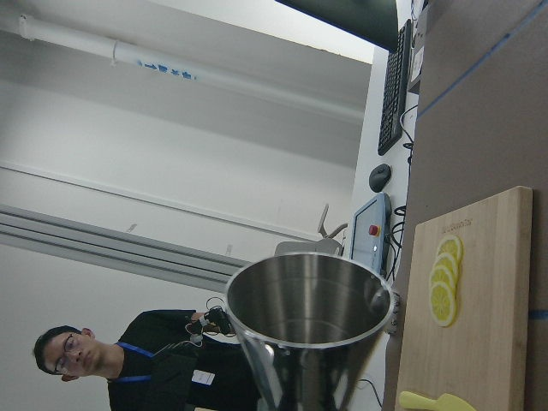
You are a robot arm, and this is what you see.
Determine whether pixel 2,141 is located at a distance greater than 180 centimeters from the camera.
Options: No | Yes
Yes
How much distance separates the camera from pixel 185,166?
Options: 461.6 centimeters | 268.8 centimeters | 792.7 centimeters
268.8 centimeters
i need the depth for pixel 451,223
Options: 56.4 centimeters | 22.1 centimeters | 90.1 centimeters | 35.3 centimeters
56.4 centimeters
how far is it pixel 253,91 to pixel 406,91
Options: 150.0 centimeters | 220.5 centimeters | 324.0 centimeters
150.0 centimeters
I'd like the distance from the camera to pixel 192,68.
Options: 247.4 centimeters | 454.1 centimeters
247.4 centimeters
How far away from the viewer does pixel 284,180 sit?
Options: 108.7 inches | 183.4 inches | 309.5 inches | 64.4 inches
108.7 inches
